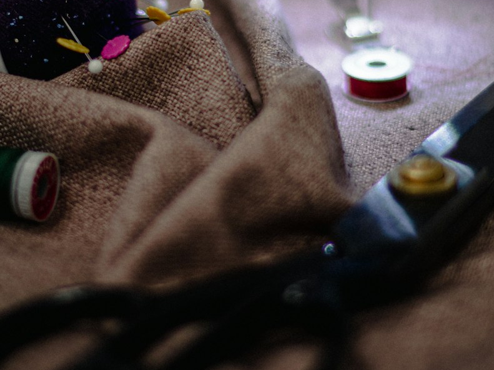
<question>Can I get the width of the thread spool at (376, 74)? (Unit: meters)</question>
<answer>About 0.019 m across.</answer>
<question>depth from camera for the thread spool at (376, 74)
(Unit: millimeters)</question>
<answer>Looks like 340 mm.</answer>
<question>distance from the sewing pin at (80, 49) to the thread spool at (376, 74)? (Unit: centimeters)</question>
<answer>approx 10.4 cm</answer>
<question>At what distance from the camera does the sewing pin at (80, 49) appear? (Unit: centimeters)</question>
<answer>I'd say 29.7 cm.</answer>
